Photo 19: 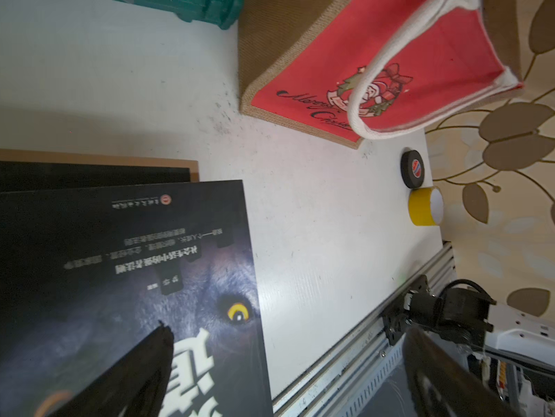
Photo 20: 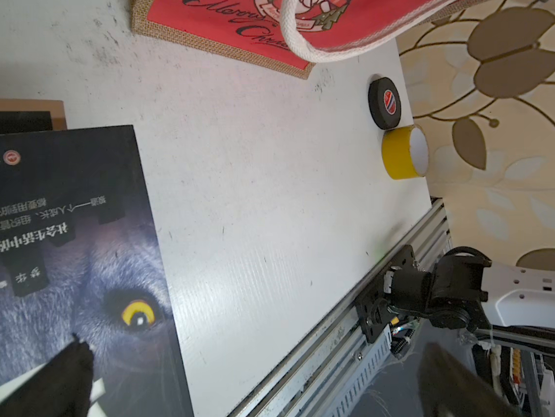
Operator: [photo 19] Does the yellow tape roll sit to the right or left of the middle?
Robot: right
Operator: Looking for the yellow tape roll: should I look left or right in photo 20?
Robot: right
